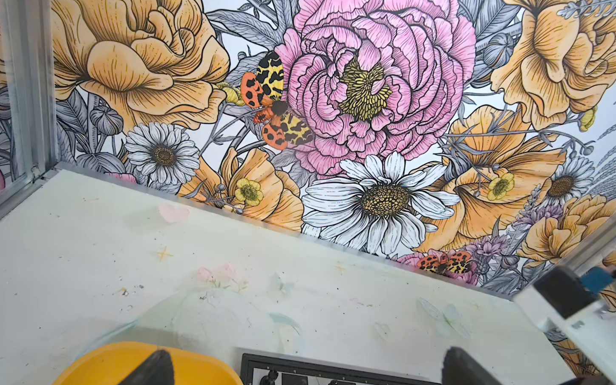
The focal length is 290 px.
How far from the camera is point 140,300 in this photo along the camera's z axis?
376 millimetres

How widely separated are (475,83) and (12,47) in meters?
0.716

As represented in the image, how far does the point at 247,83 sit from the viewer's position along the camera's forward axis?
49.0cm

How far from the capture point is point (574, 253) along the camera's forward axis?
2.448 feet

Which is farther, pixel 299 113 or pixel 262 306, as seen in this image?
pixel 299 113

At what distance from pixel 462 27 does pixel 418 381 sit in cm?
52.6

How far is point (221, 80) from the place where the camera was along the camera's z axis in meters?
0.484

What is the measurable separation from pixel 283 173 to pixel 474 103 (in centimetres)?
37.8

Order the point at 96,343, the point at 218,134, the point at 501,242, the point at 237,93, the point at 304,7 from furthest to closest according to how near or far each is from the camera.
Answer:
the point at 501,242
the point at 218,134
the point at 237,93
the point at 304,7
the point at 96,343

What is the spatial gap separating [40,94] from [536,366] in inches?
41.17

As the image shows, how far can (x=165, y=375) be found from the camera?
90 mm

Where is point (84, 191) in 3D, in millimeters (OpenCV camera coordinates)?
(-370, -1, 478)

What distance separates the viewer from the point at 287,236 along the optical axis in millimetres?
603

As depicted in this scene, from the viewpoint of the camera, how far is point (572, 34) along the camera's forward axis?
1.596ft

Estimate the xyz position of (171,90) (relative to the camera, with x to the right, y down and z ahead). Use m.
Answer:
(-0.229, -0.158, 0.488)

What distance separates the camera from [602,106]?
1.810 ft

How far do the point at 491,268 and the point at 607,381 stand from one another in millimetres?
628

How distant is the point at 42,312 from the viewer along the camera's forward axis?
321 millimetres

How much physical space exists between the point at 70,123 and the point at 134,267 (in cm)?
28.4

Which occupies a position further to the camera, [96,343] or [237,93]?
[237,93]

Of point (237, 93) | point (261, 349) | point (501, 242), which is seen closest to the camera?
point (261, 349)

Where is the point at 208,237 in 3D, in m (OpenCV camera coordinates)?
(-0.177, 0.076, 0.511)

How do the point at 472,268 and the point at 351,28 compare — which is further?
the point at 472,268
